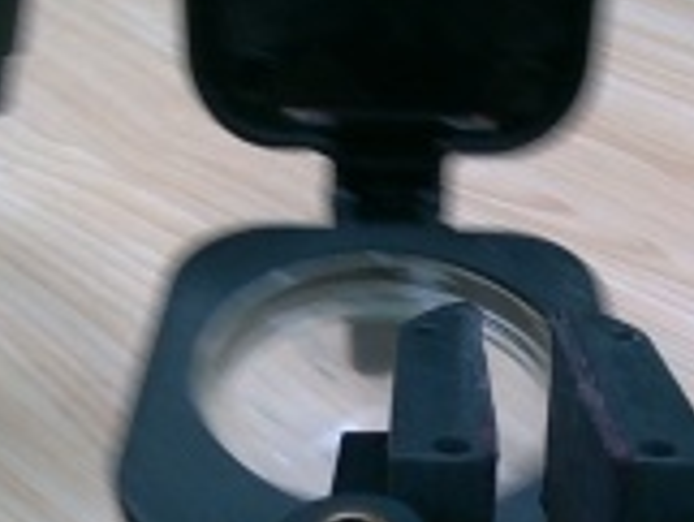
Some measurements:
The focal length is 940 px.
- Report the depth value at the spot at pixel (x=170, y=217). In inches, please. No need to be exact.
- Roughly 13 inches.
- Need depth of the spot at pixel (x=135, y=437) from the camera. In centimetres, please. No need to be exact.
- 13 centimetres, roughly.
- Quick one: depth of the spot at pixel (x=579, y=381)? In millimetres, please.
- Depth: 87 millimetres.
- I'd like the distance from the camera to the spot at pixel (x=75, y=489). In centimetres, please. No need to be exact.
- Close to 23 centimetres.
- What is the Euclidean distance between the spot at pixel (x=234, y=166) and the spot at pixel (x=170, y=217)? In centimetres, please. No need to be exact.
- It's about 4 centimetres.
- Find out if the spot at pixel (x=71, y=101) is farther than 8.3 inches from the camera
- Yes.
